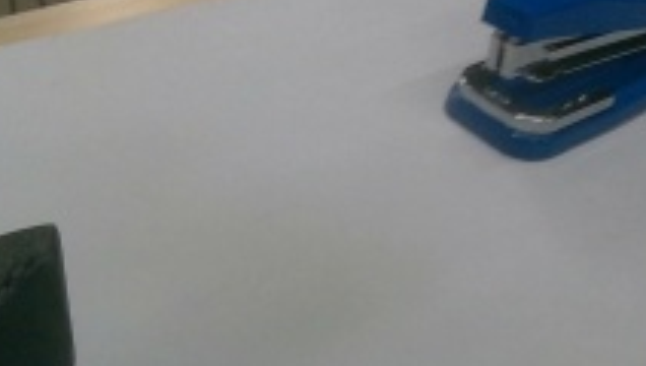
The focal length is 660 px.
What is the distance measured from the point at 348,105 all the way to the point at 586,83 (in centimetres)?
10.2

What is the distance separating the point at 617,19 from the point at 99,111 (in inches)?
8.96

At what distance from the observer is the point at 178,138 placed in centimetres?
28.4

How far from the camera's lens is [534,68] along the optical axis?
0.270m

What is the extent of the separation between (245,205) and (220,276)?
37mm

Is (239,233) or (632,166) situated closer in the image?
(239,233)

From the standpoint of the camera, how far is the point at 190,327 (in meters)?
0.202

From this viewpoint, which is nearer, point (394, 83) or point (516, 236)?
point (516, 236)

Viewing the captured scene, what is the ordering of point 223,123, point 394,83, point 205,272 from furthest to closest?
point 394,83
point 223,123
point 205,272

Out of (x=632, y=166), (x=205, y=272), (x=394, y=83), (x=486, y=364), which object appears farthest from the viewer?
(x=394, y=83)

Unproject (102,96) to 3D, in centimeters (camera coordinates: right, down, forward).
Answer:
(-10.6, -4.1, 31.4)

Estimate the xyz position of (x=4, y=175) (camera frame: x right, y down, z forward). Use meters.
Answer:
(-0.130, -0.003, 0.266)

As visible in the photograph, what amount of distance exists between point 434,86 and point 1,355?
26.5cm

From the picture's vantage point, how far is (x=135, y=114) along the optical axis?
0.300 metres

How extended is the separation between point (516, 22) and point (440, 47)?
0.322 ft

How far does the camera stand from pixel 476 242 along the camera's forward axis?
0.756 ft

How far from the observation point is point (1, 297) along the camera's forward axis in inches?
2.91

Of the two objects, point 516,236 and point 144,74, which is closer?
point 516,236

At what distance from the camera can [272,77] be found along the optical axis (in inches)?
12.79

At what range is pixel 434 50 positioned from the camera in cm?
34.2

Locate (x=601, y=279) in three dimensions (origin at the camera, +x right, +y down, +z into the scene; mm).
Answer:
(91, 31, 216)

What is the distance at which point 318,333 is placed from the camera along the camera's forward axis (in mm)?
200

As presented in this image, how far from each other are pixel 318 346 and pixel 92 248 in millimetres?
91
